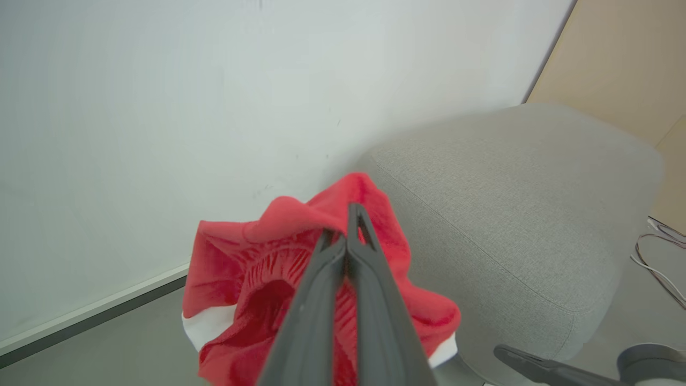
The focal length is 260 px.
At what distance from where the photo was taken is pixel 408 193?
1.814ft

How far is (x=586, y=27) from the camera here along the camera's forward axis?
42.12 inches

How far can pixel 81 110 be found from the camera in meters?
0.354

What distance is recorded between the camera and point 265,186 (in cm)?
65.1

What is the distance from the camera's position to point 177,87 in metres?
0.418

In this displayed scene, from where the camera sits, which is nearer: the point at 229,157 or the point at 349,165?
the point at 229,157

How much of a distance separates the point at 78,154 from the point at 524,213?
2.541ft

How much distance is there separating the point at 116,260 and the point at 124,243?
0.045 metres

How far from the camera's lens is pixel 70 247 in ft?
1.445

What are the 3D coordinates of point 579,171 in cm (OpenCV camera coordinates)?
(58.2, -7.9, 61.6)

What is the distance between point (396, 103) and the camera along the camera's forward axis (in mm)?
786

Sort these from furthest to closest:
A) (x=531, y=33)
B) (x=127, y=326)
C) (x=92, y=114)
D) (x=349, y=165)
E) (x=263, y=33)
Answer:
(x=531, y=33), (x=349, y=165), (x=127, y=326), (x=263, y=33), (x=92, y=114)

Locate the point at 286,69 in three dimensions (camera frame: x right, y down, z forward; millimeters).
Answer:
(-116, -272, 518)

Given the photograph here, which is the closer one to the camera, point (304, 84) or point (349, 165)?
point (304, 84)

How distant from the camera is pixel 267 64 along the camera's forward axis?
489mm

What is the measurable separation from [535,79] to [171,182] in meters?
1.781

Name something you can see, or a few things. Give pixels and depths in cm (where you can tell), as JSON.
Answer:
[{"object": "grey seat", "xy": [508, 203], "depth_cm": 50.7}, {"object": "red cloth", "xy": [241, 257]}]

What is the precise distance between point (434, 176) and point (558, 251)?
10.25 inches
